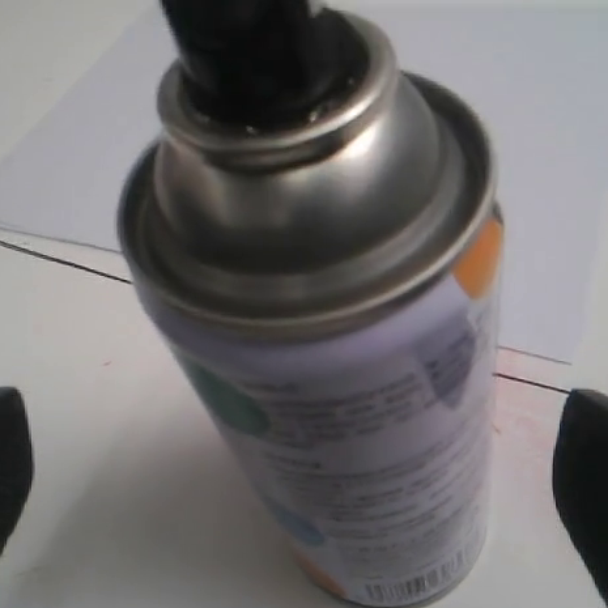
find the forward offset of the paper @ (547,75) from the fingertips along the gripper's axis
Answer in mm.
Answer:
229 millimetres
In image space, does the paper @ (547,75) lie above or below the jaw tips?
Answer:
Above
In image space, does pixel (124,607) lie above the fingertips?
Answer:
No
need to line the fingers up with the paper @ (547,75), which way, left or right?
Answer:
Right
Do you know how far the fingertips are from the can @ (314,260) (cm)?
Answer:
5 centimetres
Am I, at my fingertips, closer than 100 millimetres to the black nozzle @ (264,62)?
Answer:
Yes
